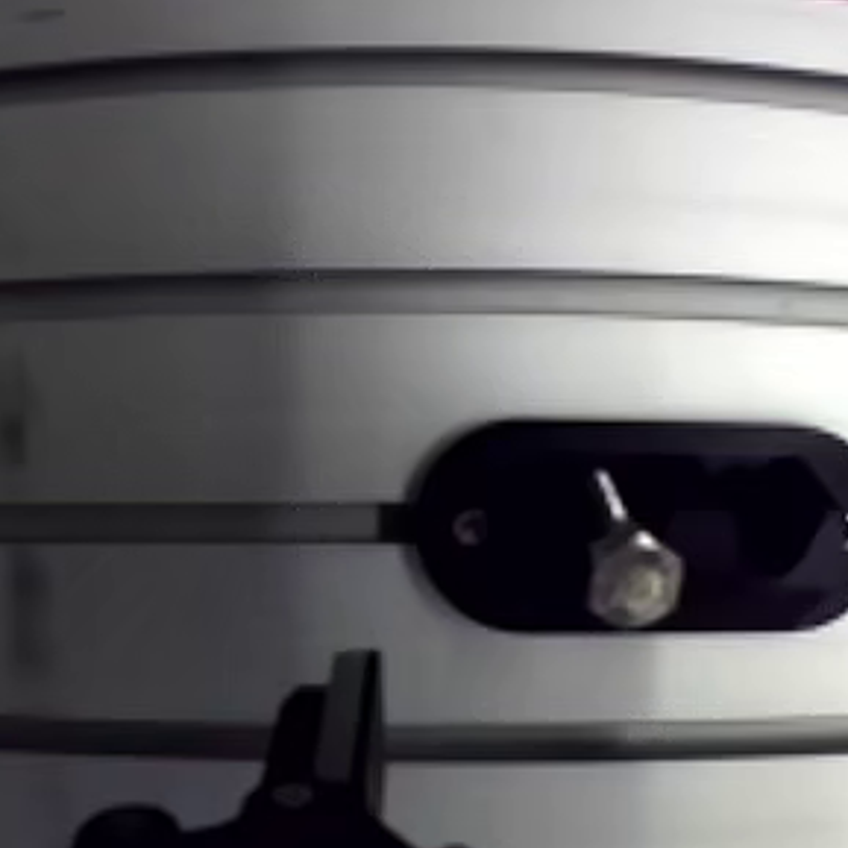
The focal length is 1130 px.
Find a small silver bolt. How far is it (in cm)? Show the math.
Position in the image: (635, 561)
Edges: (594, 547), (673, 553)
Span in pixels = √((673 − 594)² + (553 − 547)²) = 79 px
Actual span ≈ 1.4 cm
Depth = focal length × actual span ÷ span in pixels = 1130 × 1.4 ÷ 79 = 20.0 cm
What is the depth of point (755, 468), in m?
0.233
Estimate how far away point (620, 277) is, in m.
0.237
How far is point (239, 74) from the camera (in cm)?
23.2
